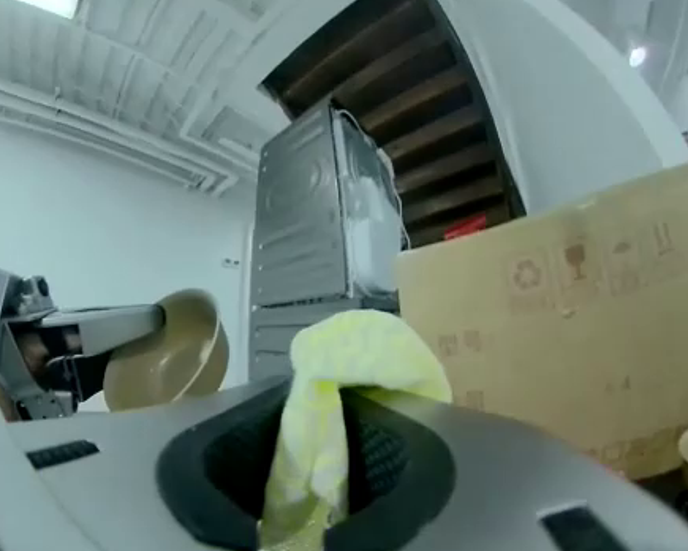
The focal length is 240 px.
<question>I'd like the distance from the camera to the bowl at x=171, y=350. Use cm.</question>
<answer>18.0</answer>
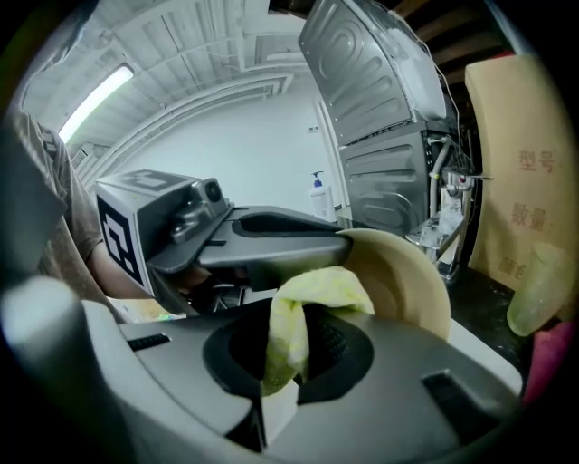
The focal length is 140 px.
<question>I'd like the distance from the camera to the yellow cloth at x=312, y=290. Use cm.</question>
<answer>6.4</answer>
